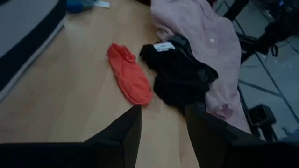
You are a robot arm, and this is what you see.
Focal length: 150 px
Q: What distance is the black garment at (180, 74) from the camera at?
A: Maybe 0.347 m.
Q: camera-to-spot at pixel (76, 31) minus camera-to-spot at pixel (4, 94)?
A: It's 0.141 m farther away.
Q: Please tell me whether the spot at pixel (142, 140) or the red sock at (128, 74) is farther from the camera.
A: My answer is the red sock at (128, 74).
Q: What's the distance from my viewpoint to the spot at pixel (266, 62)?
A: 2.747 m, roughly.
